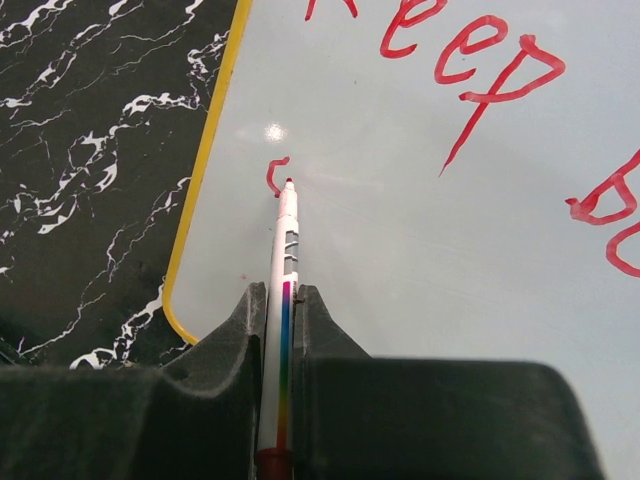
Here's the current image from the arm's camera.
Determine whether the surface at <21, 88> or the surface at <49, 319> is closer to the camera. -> It's the surface at <49, 319>.
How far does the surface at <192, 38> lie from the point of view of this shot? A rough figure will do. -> Approximately 16 in.
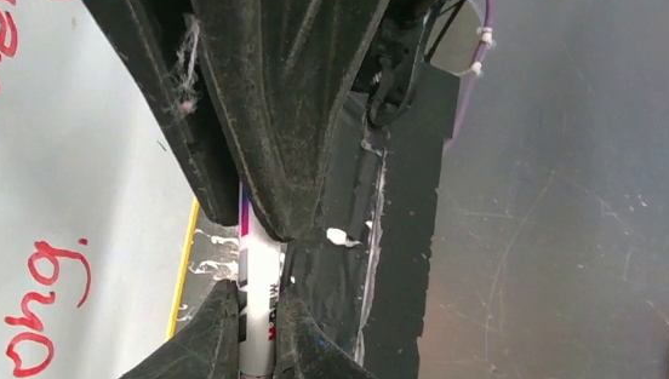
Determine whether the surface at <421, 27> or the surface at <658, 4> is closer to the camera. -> It's the surface at <421, 27>.
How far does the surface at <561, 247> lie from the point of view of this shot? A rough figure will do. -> Approximately 20 in.
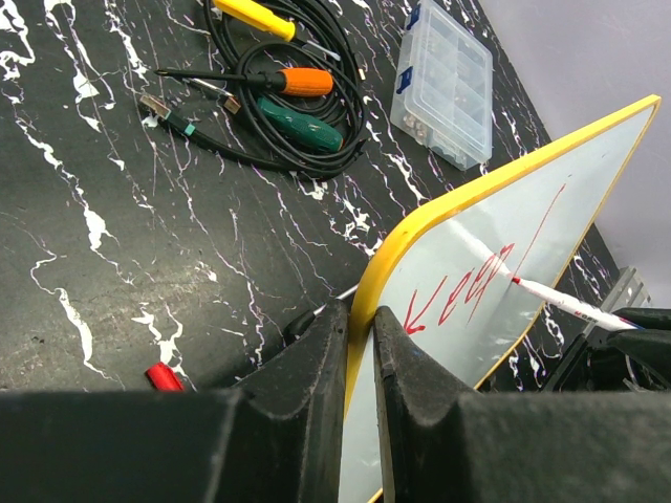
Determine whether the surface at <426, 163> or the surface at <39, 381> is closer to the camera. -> It's the surface at <39, 381>.
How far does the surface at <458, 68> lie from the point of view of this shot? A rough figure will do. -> Approximately 23 in.
